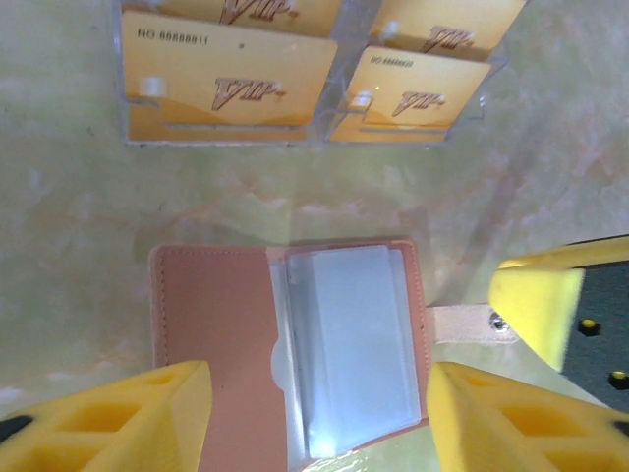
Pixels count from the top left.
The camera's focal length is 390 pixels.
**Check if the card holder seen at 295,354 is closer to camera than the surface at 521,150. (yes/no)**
Yes

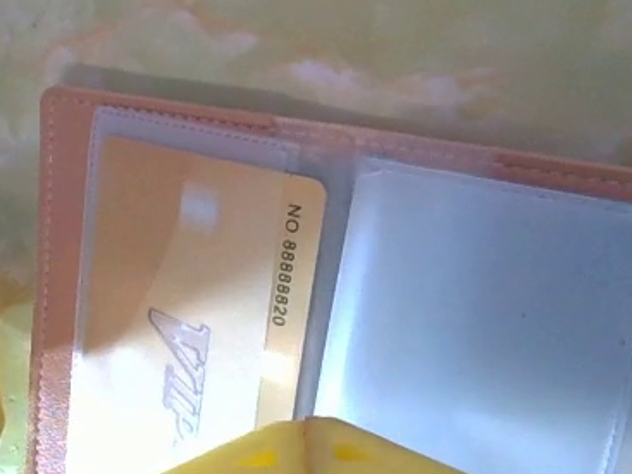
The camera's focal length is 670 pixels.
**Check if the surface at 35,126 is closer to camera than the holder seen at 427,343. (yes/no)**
No

